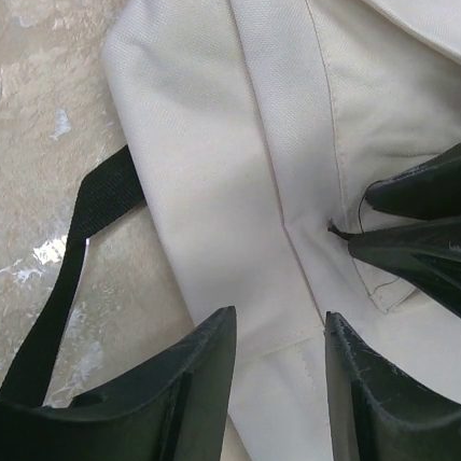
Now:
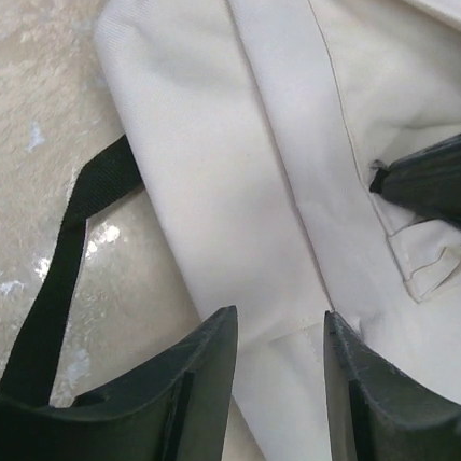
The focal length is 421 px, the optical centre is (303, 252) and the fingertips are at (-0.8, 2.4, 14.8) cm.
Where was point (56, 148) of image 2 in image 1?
[81, 137]
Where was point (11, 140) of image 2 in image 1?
[37, 127]
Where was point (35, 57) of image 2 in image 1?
[65, 45]
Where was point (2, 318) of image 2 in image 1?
[18, 305]
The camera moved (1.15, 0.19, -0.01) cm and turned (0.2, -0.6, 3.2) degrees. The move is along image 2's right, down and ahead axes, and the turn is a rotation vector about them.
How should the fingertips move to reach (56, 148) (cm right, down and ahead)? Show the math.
Match in image 1: (81, 137)
Lens distortion: small
With the camera's turn undone = (81, 137) rotated by (-0.2, 0.6, -3.2) degrees = (81, 152)
Disparity in x = 81 - 56 = 25 px
Pixels from centre = 81 - 303 = -222 px
Depth = (focal length * move right - pixels from centre * move ahead) / disparity = (421 * 1.15 - (-222) * (-0.01)) / 25 = (484.15 - 2.22) / 25 = 481.93 / 25 = 19.3 cm
Right of the camera ~ -11.5 cm
Down from the camera ~ -4.8 cm
From the fingertips = (right, down, depth) - fingertips = (-11.5, -4.8, 19.3) - (-0.8, 2.4, 14.8) = (-10.7, -7.2, 4.5) cm
Would closing now pinch that exact spot? no
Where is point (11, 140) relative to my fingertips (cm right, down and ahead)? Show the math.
Match in image 1: (37, 127)
Lens distortion: small
With the camera's turn undone = (37, 127) rotated by (-0.2, 0.6, -3.2) degrees = (37, 144)
Disparity in x = 37 - 11 = 26 px
Pixels from centre = 37 - 303 = -266 px
Depth = (focal length * move right - pixels from centre * move ahead) / disparity = (421 * 1.15 - (-266) * (-0.01)) / 26 = (484.15 - 2.66) / 26 = 481.49 / 26 = 18.5 cm
Right of the camera ~ -13.0 cm
Down from the camera ~ -5.0 cm
From the fingertips = (right, down, depth) - fingertips = (-13.0, -5.0, 18.5) - (-0.8, 2.4, 14.8) = (-12.2, -7.4, 3.7) cm
Would closing now pinch that exact spot? no
